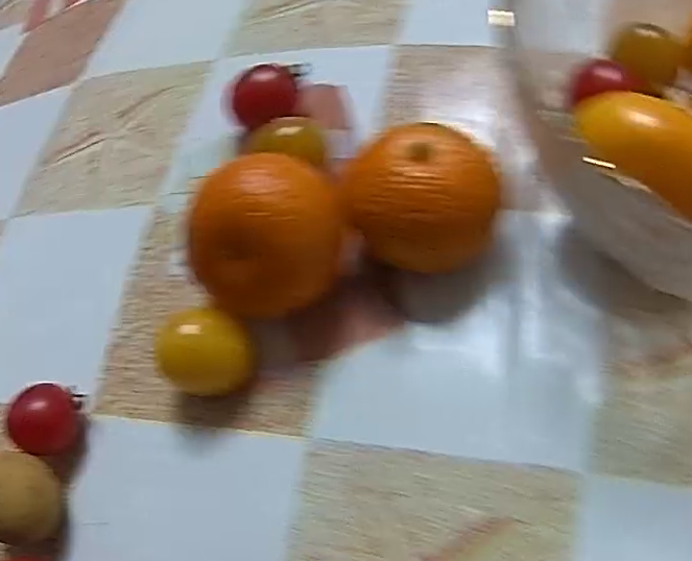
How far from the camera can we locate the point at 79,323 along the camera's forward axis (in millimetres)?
179

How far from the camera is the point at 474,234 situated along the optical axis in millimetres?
141

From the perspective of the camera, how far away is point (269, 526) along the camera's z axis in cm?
13.7

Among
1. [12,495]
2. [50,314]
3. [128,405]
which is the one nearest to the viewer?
[12,495]

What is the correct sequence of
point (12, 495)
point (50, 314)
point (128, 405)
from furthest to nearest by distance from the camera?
point (50, 314) > point (128, 405) > point (12, 495)

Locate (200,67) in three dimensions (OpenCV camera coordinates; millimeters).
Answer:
(-52, -81, 223)

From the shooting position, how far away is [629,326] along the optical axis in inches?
5.55

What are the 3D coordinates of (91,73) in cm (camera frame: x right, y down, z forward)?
(-10.2, -9.1, 24.2)

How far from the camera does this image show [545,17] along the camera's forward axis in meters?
0.154

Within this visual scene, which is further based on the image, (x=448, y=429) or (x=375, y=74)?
(x=375, y=74)

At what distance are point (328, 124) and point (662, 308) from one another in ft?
0.354

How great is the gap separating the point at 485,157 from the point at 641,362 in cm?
5.8

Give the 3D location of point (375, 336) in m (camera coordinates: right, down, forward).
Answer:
(0.007, 0.013, 0.154)

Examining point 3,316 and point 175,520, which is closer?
point 175,520

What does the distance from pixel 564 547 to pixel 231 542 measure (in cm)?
7.5

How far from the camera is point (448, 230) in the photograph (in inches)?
5.48

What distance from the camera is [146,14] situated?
0.254m

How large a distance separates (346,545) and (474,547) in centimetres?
2.8

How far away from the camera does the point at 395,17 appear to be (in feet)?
0.699

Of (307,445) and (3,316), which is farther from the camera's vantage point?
(3,316)

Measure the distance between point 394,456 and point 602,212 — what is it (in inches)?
2.73

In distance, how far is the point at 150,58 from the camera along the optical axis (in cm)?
23.5

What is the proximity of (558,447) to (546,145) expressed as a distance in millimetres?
64
